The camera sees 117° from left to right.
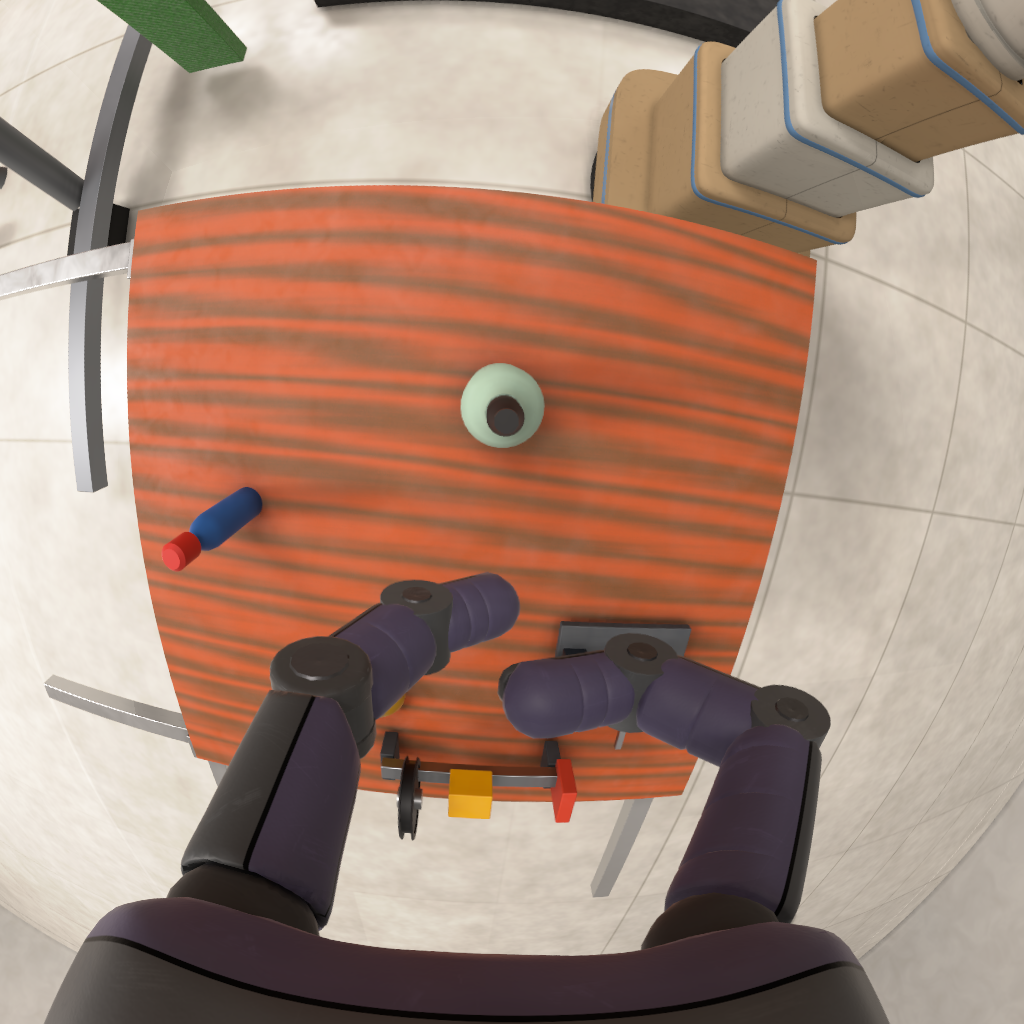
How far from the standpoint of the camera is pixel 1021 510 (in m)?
1.408

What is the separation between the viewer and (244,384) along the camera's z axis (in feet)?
1.532

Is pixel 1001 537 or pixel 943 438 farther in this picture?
pixel 1001 537

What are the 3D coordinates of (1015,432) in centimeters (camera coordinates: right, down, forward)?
(205.0, -32.4, 129.4)

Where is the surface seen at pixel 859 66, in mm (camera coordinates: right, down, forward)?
(392, -503, 306)

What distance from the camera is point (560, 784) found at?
535 mm

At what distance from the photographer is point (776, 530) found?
53.37 inches

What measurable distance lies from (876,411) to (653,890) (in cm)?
235.3

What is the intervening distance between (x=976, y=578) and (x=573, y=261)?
7.400ft

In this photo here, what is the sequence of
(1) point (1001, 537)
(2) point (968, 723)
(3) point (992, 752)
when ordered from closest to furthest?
1. (1) point (1001, 537)
2. (2) point (968, 723)
3. (3) point (992, 752)

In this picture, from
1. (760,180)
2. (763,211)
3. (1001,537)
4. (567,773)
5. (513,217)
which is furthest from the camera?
(1001,537)

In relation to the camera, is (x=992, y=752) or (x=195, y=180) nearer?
(x=195, y=180)

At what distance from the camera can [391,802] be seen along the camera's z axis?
163.2 cm

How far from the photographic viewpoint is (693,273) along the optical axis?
45.4cm

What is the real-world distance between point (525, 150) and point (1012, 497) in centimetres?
228.5

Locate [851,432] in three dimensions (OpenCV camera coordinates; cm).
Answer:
(102.8, -24.1, 127.1)

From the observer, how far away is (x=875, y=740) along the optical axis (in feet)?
5.660

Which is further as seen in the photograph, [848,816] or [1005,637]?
[848,816]

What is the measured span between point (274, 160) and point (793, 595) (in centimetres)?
197.3

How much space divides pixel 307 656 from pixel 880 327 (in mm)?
1693

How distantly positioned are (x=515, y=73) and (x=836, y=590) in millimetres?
1824

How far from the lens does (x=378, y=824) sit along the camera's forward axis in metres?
1.676

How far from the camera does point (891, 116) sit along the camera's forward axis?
33.9 centimetres
